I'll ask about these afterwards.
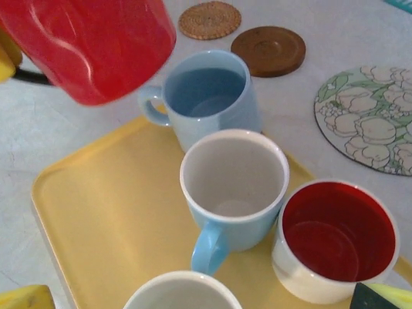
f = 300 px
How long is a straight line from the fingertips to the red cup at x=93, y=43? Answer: 131 mm
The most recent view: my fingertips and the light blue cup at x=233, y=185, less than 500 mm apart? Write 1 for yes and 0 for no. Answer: 1
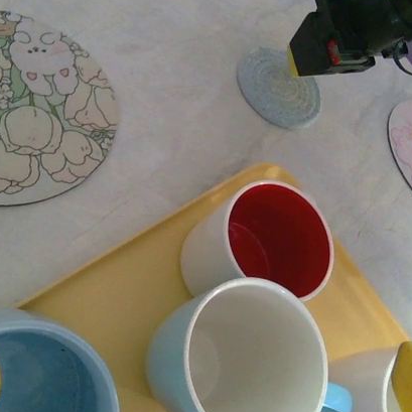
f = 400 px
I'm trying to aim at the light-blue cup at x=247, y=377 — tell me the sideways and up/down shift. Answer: 36 mm right and 136 mm down
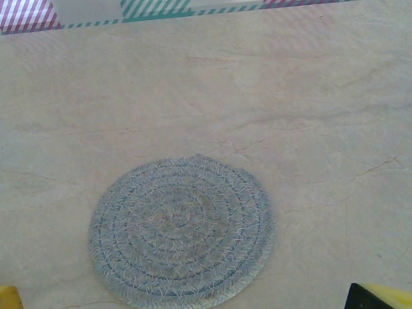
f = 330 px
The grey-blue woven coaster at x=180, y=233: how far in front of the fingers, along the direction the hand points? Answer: 90 mm
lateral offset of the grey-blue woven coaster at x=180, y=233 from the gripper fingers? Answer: 1 mm left
